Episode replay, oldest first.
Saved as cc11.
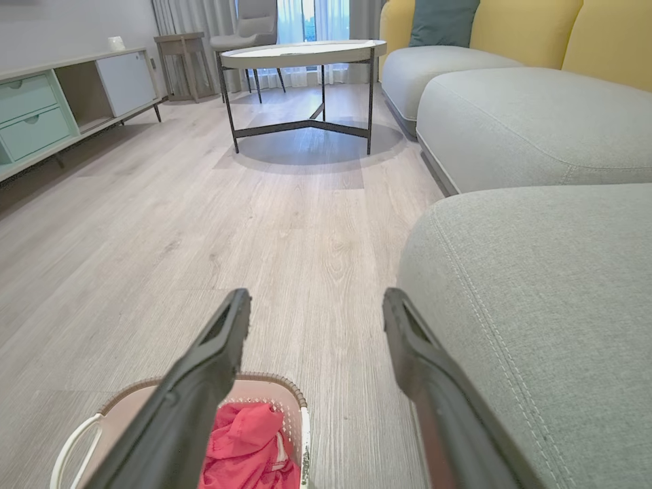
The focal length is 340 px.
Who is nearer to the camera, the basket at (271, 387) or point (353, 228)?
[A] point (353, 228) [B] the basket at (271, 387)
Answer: [B] the basket at (271, 387)
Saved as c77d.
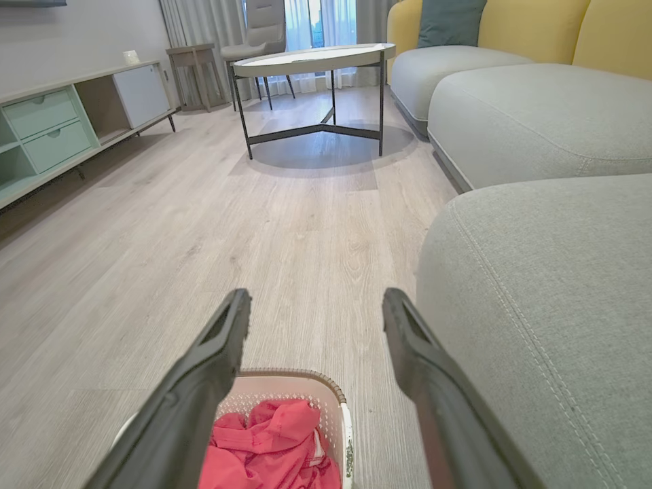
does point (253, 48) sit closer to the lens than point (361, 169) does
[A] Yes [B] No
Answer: [B] No
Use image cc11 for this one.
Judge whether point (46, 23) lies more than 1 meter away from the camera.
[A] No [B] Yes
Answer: [B] Yes
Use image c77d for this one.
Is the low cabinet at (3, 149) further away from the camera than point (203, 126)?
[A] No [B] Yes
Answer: [A] No
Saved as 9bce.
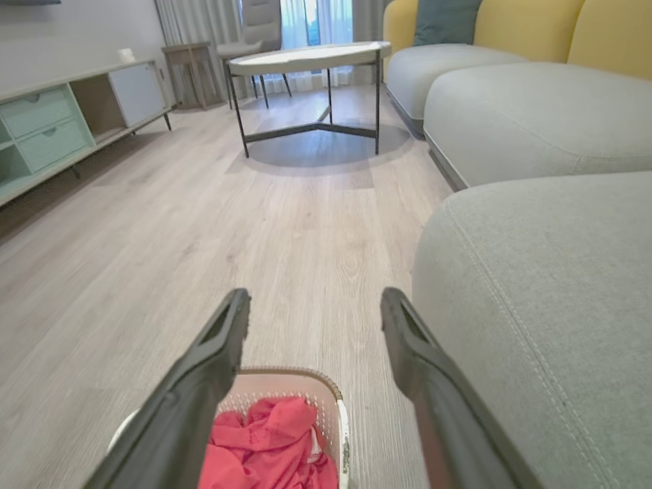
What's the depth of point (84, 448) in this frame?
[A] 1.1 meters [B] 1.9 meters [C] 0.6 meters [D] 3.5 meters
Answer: [C] 0.6 meters
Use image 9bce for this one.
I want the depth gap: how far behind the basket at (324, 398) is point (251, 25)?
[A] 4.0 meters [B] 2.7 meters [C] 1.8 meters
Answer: [B] 2.7 meters
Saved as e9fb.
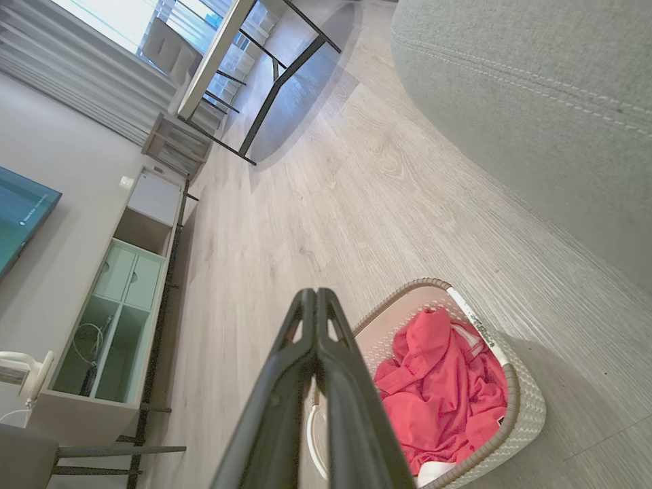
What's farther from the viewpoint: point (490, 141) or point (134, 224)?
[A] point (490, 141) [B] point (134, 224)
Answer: [B] point (134, 224)
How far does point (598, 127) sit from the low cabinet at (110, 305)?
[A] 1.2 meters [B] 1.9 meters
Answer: [B] 1.9 meters
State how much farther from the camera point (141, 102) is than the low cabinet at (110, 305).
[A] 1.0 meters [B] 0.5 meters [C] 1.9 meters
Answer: [C] 1.9 meters
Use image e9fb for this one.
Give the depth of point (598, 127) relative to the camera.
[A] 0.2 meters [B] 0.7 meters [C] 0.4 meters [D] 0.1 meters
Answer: [A] 0.2 meters
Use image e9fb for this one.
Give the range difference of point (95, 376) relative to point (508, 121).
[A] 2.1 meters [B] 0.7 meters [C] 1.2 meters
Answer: [C] 1.2 meters
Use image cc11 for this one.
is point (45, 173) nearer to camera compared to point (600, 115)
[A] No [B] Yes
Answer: [A] No
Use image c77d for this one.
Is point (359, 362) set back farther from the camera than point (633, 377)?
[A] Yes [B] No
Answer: [A] Yes
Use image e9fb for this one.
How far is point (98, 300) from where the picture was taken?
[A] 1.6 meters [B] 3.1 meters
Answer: [A] 1.6 meters
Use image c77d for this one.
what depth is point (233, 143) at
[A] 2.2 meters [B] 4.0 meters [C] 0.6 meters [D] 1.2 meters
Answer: [A] 2.2 meters
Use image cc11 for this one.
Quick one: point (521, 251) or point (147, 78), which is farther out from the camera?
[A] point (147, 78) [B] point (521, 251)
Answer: [A] point (147, 78)
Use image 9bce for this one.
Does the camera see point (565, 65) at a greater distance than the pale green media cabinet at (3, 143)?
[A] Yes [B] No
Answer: [B] No
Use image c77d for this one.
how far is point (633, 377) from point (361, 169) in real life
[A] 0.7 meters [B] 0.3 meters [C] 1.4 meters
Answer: [C] 1.4 meters
